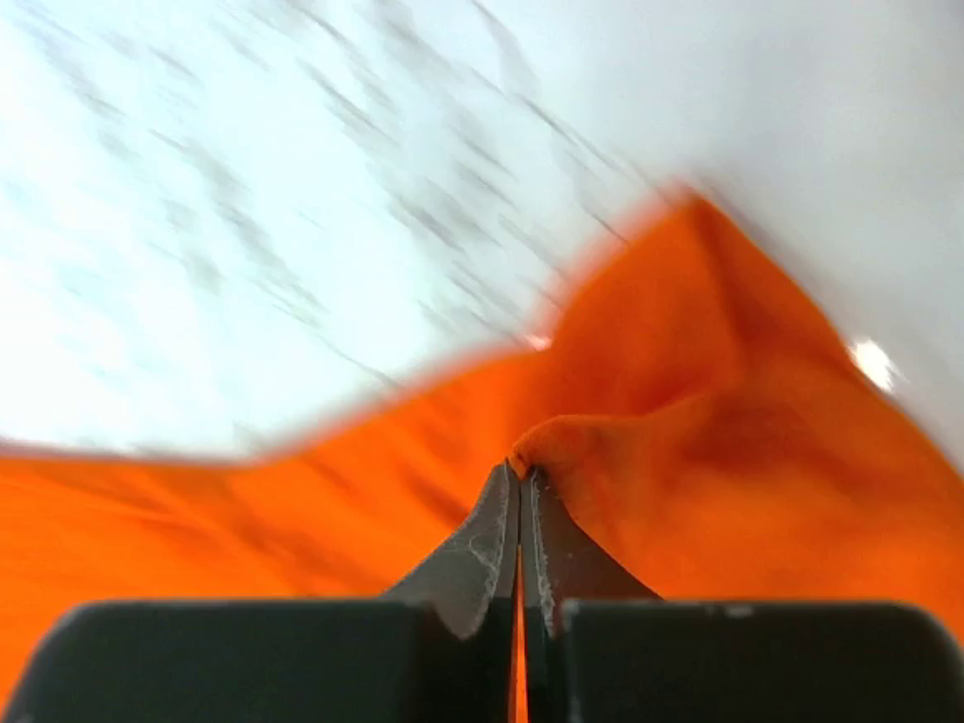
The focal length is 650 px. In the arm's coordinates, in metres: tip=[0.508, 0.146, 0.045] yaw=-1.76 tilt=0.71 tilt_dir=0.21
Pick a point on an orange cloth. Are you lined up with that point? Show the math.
Orange cloth: pixel (565, 442)
Where the gripper would land if lowered straight down: (546, 463)
Gap right in the picture ≈ 0.005 m
Gap up in the picture ≈ 0.006 m
Picture right, in the arm's axes = (cos(yaw), sin(yaw)) = (cos(-1.76), sin(-1.76)) = (-0.188, -0.982)
Picture up, in the arm's axes = (-sin(yaw), cos(yaw)) = (0.982, -0.188)
Move = gap right × picture right + gap up × picture up = 0.005 × (-0.188, -0.982) + 0.006 × (0.982, -0.188) = (0.005, -0.006) m
Goal = tip + move = (0.508, 0.146) + (0.005, -0.006) = (0.513, 0.140) m
Distance to move = √(0.005² + (-0.006)²) = 0.008 m
Lined up (within 0.02 m)? 0.008 < 0.02, so yes
